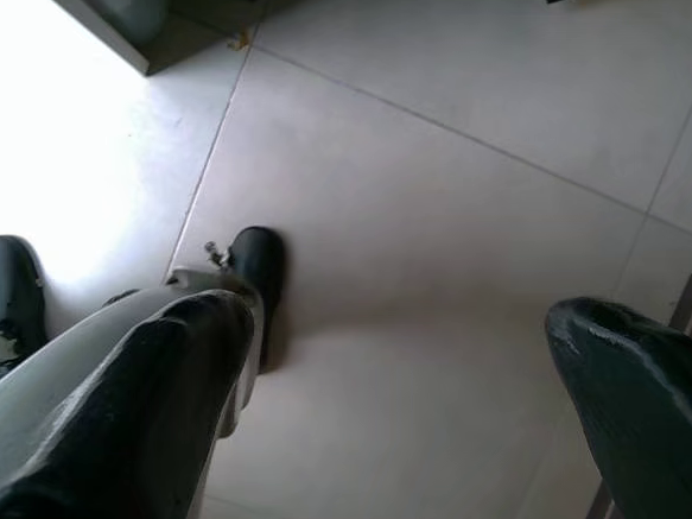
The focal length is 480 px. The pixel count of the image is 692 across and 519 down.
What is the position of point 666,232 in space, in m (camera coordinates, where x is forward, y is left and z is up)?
(0.665, -0.454, 0.039)

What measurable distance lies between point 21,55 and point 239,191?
0.977ft

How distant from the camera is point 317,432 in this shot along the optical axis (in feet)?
2.259

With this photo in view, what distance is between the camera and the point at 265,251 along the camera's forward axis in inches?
25.00

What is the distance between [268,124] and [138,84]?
166 millimetres

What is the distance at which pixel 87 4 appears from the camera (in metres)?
0.480

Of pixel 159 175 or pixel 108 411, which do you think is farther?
pixel 159 175

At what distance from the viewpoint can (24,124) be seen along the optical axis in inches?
23.66

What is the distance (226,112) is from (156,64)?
101 mm

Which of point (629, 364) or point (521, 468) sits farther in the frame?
point (521, 468)

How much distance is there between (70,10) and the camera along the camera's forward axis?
46.4 centimetres

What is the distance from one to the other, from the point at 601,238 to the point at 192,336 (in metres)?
0.709

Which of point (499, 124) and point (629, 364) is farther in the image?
point (499, 124)

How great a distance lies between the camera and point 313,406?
681 mm

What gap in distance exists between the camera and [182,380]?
0.234 feet

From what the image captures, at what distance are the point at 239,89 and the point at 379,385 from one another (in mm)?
440

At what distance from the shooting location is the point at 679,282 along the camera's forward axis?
0.679 meters

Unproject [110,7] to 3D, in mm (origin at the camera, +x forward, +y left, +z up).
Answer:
(526, 253, 272)

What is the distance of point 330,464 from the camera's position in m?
0.700

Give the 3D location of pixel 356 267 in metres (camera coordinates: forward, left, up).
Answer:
(0.654, -0.015, -0.011)

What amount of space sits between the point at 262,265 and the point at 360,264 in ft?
0.426
